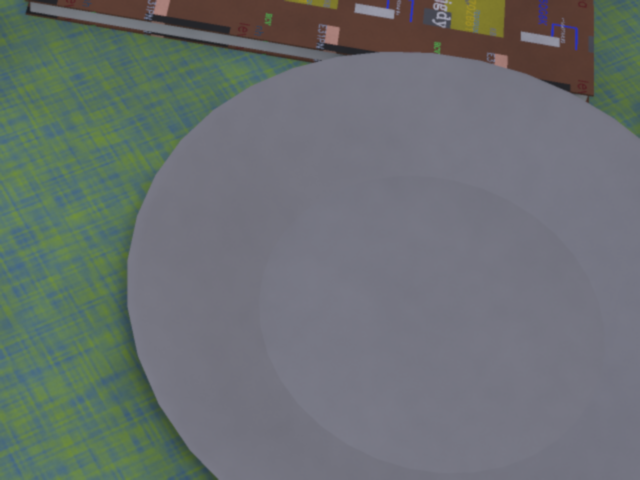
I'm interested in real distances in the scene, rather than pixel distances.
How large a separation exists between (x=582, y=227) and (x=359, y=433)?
13.4 centimetres

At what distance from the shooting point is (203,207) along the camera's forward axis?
1.815ft

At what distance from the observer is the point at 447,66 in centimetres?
60.2

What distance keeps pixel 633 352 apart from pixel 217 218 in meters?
0.167

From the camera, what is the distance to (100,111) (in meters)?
0.595

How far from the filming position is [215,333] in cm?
52.7

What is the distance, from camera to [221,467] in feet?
1.579

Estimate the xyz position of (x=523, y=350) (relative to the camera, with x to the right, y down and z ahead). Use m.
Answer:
(0.077, 0.042, 0.547)

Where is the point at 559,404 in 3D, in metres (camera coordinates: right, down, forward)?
(0.089, 0.061, 0.535)

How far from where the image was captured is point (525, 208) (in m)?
0.588

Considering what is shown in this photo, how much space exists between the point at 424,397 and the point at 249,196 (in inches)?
4.19

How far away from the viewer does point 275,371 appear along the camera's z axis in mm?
528

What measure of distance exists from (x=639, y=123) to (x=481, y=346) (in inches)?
5.75

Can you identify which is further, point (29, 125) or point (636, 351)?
point (29, 125)

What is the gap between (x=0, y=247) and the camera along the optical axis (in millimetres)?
550

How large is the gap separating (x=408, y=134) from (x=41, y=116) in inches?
5.95

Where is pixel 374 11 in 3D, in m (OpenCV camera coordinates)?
(0.024, -0.101, 0.635)

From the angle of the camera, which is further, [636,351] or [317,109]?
[317,109]

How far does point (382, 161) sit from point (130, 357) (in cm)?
13.6

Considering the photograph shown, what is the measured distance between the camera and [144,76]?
23.98 inches
